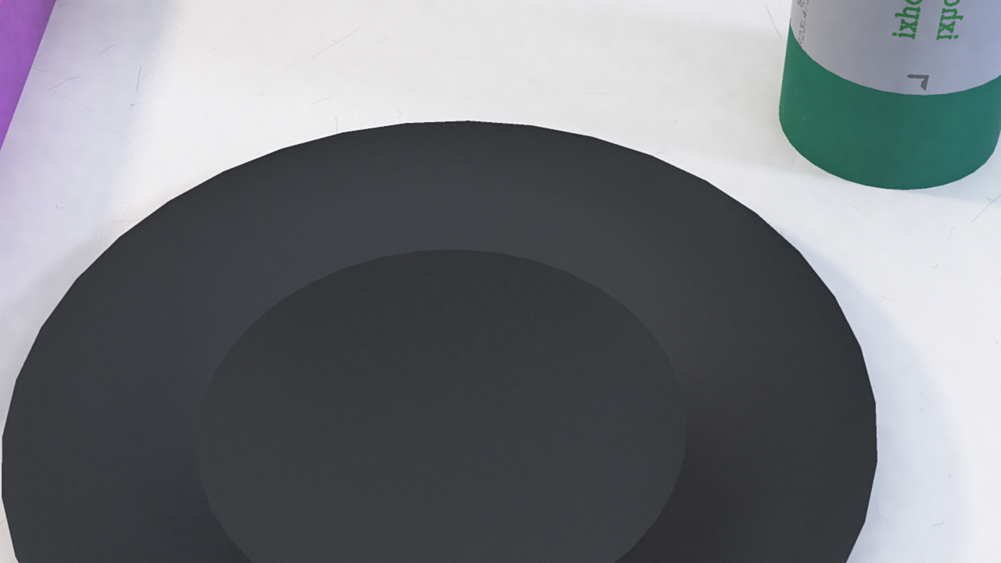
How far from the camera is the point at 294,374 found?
19.01 inches

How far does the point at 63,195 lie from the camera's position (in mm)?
549

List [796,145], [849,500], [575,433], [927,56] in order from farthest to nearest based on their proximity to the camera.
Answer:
[796,145], [927,56], [575,433], [849,500]

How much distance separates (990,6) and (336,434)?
0.774 feet

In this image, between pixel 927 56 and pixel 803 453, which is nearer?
pixel 803 453

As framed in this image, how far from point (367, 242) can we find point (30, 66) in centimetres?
16.8

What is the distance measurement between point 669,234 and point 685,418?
0.231ft

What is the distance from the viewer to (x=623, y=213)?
520 mm

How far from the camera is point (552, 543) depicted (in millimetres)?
437

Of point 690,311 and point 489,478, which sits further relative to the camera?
point 690,311

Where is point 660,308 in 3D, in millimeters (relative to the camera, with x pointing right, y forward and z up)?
(49, 496, -8)

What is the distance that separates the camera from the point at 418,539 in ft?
1.439

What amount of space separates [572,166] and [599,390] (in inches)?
3.59

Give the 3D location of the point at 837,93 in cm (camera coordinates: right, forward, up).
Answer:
(11.0, 52.7, 6.1)

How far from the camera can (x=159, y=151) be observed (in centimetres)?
56.5

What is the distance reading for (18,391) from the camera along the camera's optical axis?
46.5cm

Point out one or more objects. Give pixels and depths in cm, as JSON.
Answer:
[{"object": "plate", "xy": [444, 369], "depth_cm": 48.3}]

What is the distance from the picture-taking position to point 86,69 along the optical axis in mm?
600
